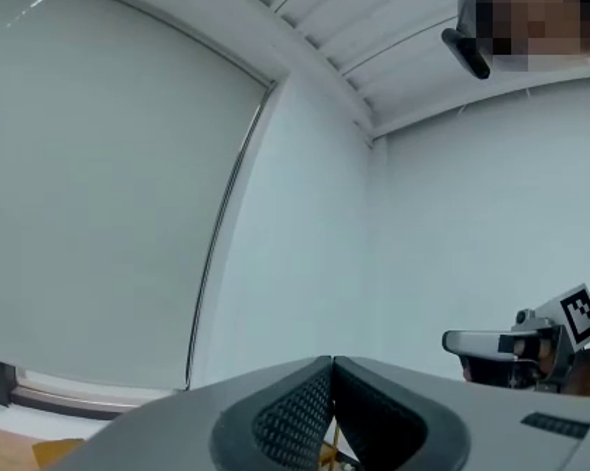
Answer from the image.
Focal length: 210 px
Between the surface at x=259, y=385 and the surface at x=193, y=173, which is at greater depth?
The surface at x=193, y=173
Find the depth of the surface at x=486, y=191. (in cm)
About 101.0 cm
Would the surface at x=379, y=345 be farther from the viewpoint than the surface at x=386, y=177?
No
